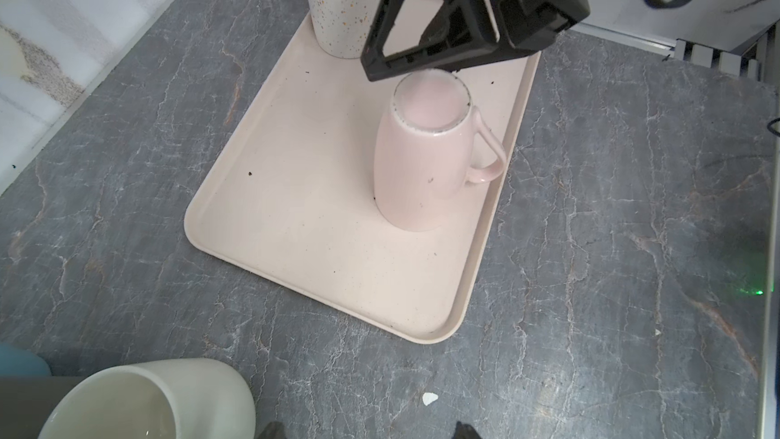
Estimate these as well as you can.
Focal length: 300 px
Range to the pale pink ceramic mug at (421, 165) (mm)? 210 mm
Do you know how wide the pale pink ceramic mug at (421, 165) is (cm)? 9.5 cm
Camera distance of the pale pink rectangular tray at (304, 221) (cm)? 28.8 cm
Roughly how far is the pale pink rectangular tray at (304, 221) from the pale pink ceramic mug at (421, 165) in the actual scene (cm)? 12.8 cm
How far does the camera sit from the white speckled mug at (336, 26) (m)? 0.317 m
